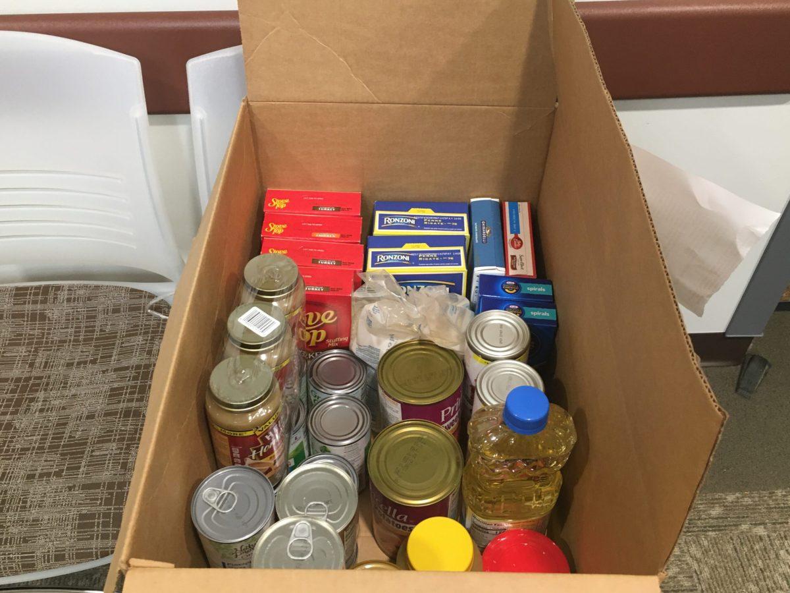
the white plastic bag of pasta at pixel (404,317) camera depth (metres) = 1.17
the white plastic bag of pasta at pixel (404,317)–the grocery item in box at pixel (485,241) distance (metres) = 0.17
camera proximity the grocery item in box at pixel (485,241) vs the canned food tin at pixel (411,480) = canned food tin
range to point (75,360) (metres) = 1.37
point (397,185) to the bottle of cooking oil at pixel (514,463) depth separation (metres) = 0.28
point (30,138) distance from viewpoint (metres) = 1.38
